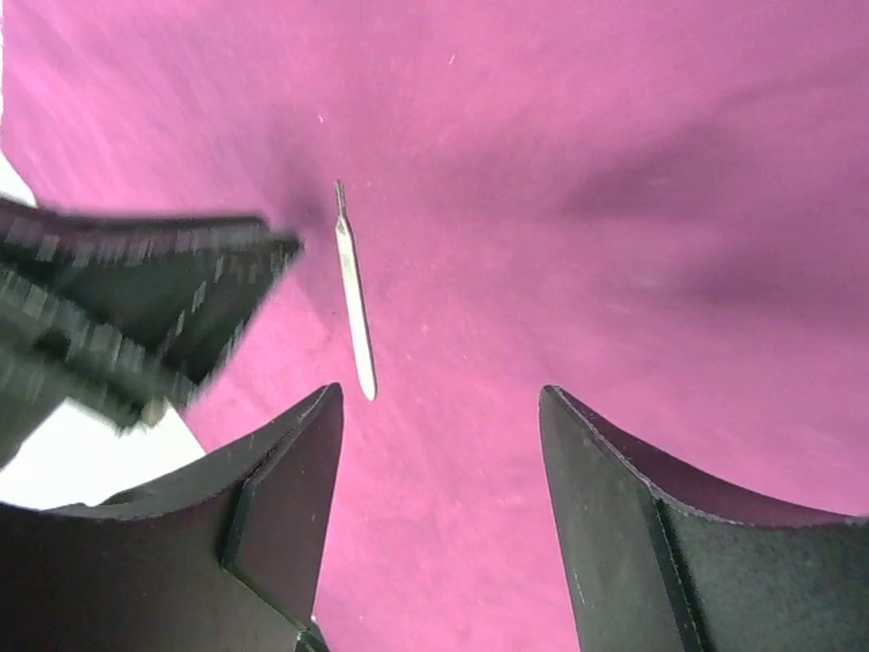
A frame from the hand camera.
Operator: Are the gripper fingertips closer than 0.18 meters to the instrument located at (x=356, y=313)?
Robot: yes
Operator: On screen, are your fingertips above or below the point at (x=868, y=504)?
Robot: In the photo, the fingertips are above the point at (x=868, y=504).
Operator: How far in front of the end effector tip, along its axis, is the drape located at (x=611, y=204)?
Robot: 5.3 centimeters more.
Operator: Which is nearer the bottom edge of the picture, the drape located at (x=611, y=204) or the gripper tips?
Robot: The gripper tips are nearer the bottom of the picture than the drape located at (x=611, y=204).
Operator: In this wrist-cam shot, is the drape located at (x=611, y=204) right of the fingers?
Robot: yes
